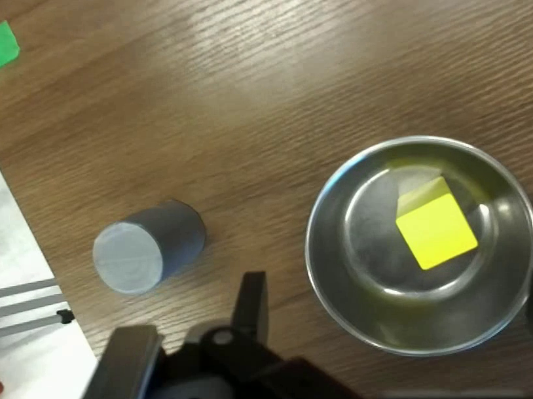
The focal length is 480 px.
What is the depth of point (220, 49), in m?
0.302
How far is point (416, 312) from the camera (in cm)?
30.7
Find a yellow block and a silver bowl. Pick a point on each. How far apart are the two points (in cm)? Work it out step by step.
Yellow block: at (437, 226), depth ≈ 24.1 cm
Silver bowl: at (375, 246), depth ≈ 31.2 cm
Difference in the image plane ≈ 2.5 cm
Depth difference = 31.2 - 24.1 = 7.1 cm
Total distance = sqrt(difference in the image plane^2 + depth difference^2) = sqrt(2.5^2 + 7.1^2) = 7.5 cm
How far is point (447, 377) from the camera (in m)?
0.328
